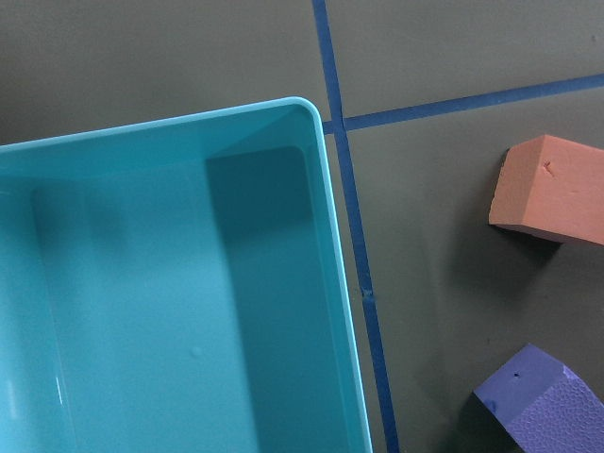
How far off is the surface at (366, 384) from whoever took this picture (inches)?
13.7in
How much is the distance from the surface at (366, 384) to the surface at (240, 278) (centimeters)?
13.0cm
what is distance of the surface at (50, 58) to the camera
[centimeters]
34.1cm
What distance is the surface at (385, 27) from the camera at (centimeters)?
33.7cm
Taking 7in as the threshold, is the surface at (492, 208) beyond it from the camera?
yes
